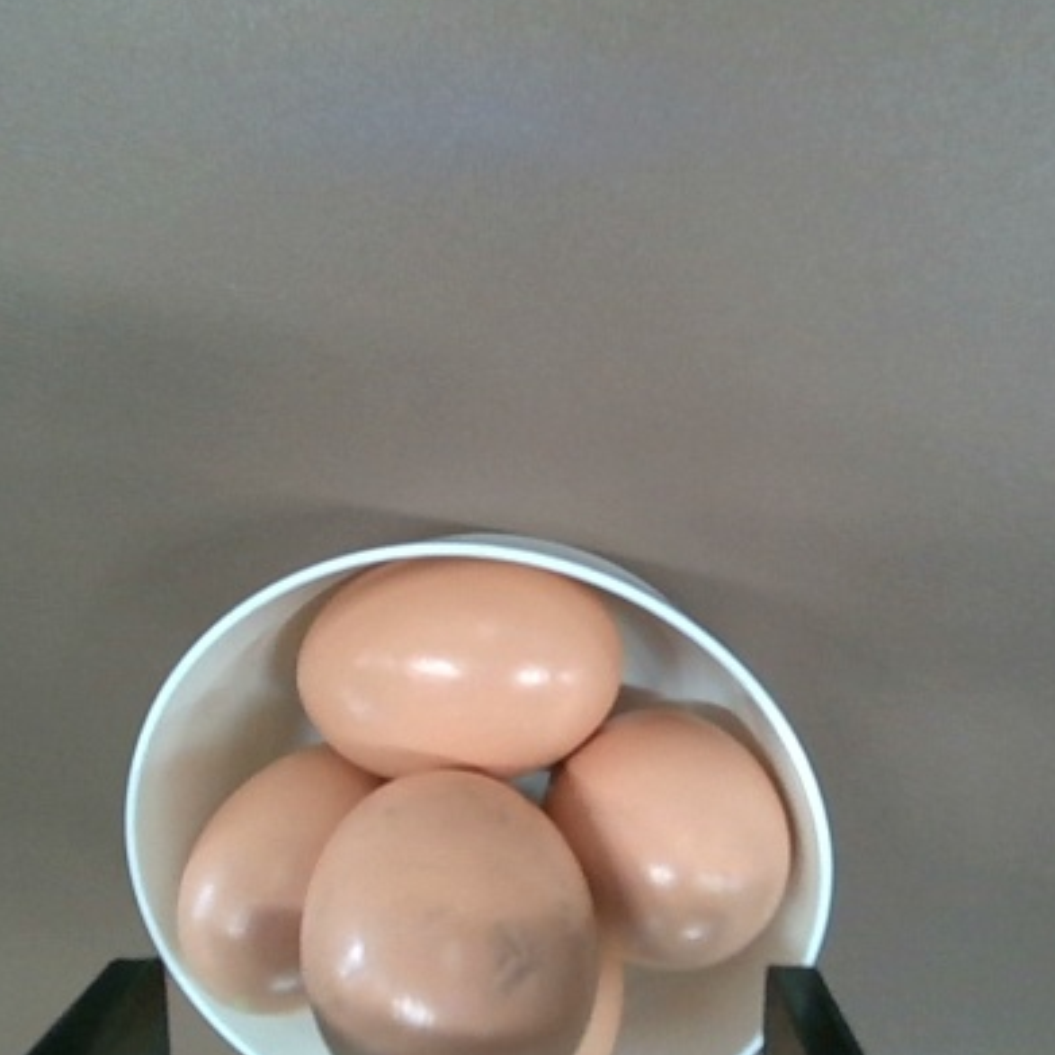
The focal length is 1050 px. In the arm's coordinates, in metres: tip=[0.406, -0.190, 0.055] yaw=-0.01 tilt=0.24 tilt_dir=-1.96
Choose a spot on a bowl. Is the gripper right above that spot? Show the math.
Bowl: at (187, 767)
Spot straight below the gripper: (474, 988)
Offset right in the image ≈ -0.054 m
Offset up in the image ≈ 0.023 m
Image right, in the arm's axes = (cos(yaw), sin(yaw)) = (cos(-0.01), sin(-0.01)) = (1.000, -0.010)
Image up, in the arm's axes = (-sin(yaw), cos(yaw)) = (0.010, 1.000)
Move = offset right · image right + offset up · image up = -0.054 · (1.000, -0.010) + 0.023 · (0.010, 1.000) = (-0.054, 0.024) m
Goal = tip + move = (0.406, -0.190) + (-0.054, 0.024) = (0.352, -0.166) m
Length of the move = √((-0.054)² + 0.024²) = 0.059 m
Lined up (within 0.02 m)? 0.059 ≥ 0.02, so no
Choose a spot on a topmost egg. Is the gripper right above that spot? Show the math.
Topmost egg: at (449, 940)
Spot straight below the gripper: (474, 988)
Offset right in the image ≈ -0.001 m
Offset up in the image ≈ 0.018 m
Image right, in the arm's axes = (cos(yaw), sin(yaw)) = (cos(-0.01), sin(-0.01)) = (1.000, -0.010)
Image up, in the arm's axes = (-sin(yaw), cos(yaw)) = (0.010, 1.000)
Move = offset right · image right + offset up · image up = -0.001 · (1.000, -0.010) + 0.018 · (0.010, 1.000) = (-0.001, 0.018) m
Goal = tip + move = (0.406, -0.190) + (-0.001, 0.018) = (0.405, -0.172) m
Length of the move = √((-0.001)² + 0.018²) = 0.018 m
Lined up (within 0.02 m)? 0.018 < 0.02, so yes
